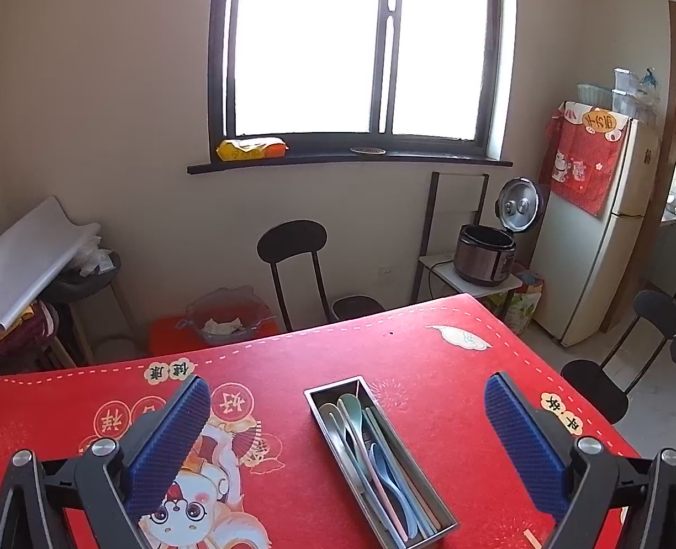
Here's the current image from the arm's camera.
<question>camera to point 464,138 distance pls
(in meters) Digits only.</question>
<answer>1.644</answer>
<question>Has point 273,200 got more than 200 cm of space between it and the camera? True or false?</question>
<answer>false</answer>
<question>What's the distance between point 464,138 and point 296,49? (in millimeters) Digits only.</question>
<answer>1006</answer>
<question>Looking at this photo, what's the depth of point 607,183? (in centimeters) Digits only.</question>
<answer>125.8</answer>
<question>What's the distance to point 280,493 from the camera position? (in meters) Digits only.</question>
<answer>0.382</answer>
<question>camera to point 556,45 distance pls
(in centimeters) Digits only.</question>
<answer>132.4</answer>
